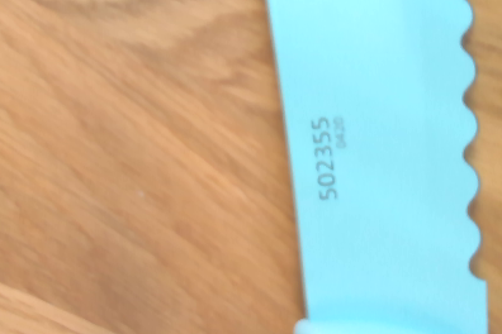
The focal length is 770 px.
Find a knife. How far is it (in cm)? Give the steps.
Location: (378, 77)
Opposite edges: (287, 133), (473, 116)
Apparent size = sqrt((473 - 287)**2 + (133 - 116)**2) = 187 px
Physical size ~ 3.4 cm
Distance from the camera = focal length * physical size / apparent size = 770 * 3.4 / 187 = 14.0 cm
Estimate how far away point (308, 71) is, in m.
0.139
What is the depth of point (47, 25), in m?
0.140
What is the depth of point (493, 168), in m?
0.142
